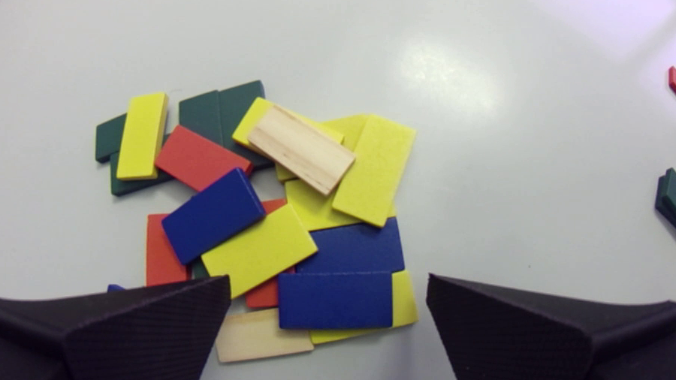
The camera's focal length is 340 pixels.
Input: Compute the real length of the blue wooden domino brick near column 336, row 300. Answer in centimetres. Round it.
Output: My estimate is 4 cm.
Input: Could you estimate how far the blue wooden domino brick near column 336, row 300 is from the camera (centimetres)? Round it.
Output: Maybe 12 cm.
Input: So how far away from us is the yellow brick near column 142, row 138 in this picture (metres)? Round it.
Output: The yellow brick near column 142, row 138 sits about 0.14 m away.
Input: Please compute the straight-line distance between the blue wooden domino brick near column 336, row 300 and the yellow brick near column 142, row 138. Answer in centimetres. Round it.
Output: They're about 11 cm apart.
